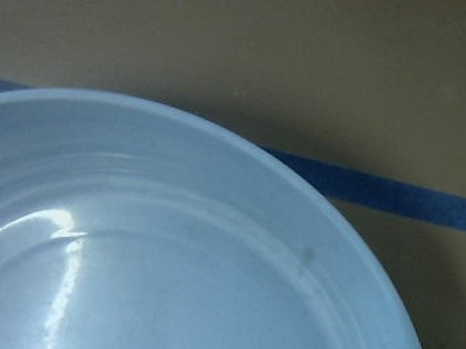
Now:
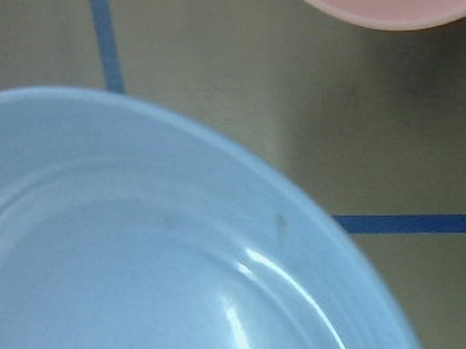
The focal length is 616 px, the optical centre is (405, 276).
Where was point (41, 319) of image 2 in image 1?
out of view
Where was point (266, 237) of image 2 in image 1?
moved
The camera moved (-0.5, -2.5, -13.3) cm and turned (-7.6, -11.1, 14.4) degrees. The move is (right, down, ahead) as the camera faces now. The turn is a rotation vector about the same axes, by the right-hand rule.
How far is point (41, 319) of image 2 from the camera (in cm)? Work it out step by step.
Match in image 1: out of view, so can't triangulate
Depth by eye: about 17.8 cm
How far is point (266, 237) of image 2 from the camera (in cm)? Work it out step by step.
Match in image 1: it moved, so can't triangulate
Depth by eye: about 16.6 cm
